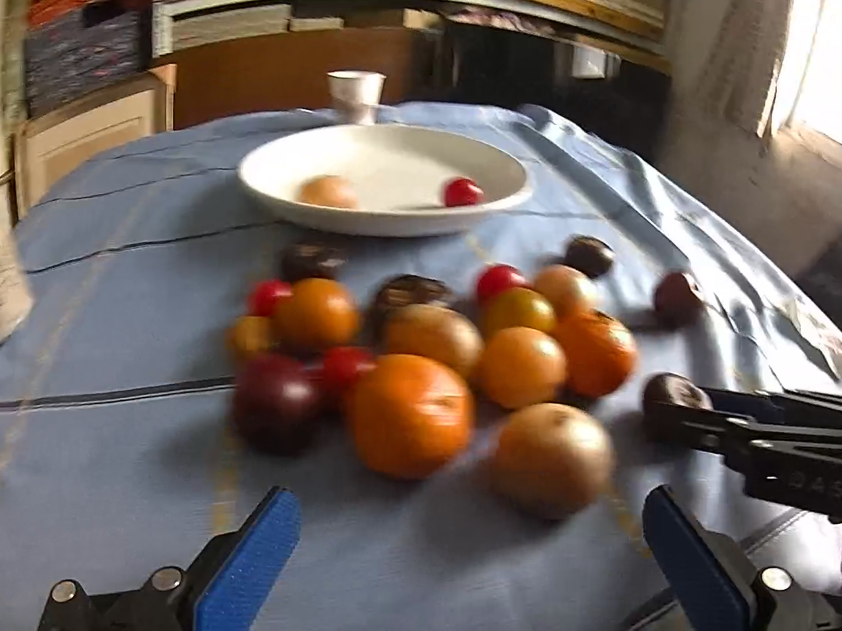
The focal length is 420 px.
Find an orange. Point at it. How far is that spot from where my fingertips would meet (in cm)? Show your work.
Where the fingertips would meet: at (470, 484), depth ≈ 13.1 cm
Orange: at (410, 412), depth ≈ 14.2 cm
Forward = object depth − fingertip depth = 14.2 − 13.1 = 1.1 cm
Right of the fingertips ≈ -2.0 cm
Down from the fingertips ≈ -2.2 cm
Distance = √(forward² + right² + down²) = √(1.1² + (-2.0)² + (-2.2)²) = 3.2 cm
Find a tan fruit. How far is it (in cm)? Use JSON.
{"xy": [551, 465], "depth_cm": 14.1}
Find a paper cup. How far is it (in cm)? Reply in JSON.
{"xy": [357, 90], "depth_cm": 46.3}
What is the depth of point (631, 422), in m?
0.205
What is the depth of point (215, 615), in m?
0.061
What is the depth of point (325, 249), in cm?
24.1
